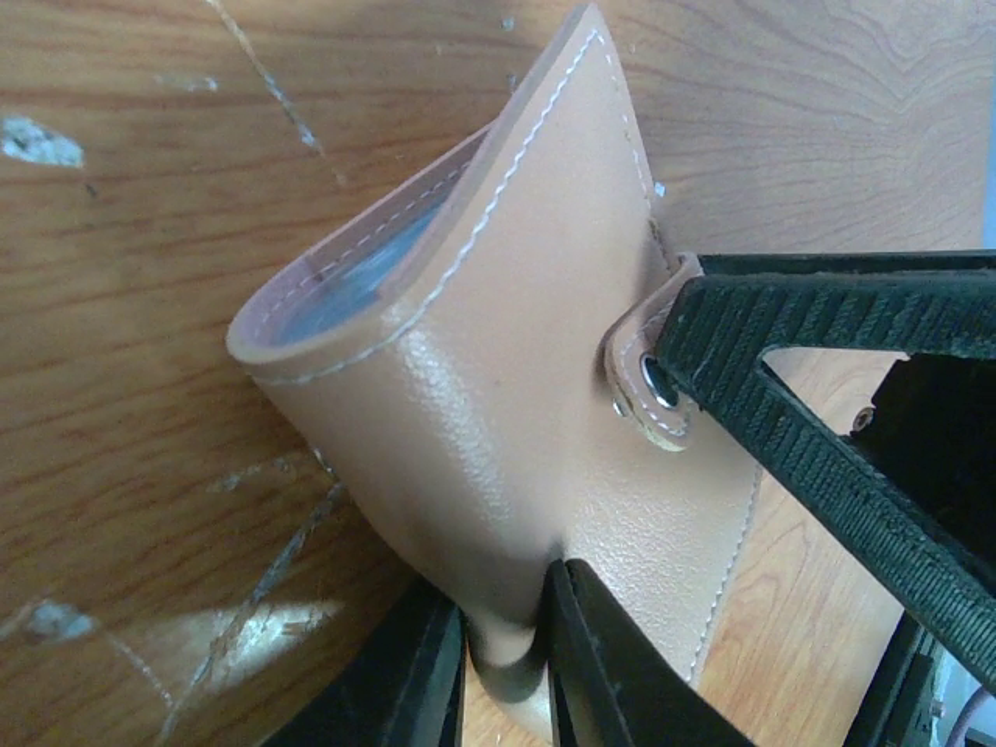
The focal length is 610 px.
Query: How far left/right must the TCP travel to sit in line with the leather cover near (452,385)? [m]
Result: Left 0.006 meters.
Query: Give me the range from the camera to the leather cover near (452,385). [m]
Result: 0.070 meters.
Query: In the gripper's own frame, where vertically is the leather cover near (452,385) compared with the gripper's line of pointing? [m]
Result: Up 0.041 meters.
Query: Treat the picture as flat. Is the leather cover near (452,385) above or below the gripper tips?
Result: Above.
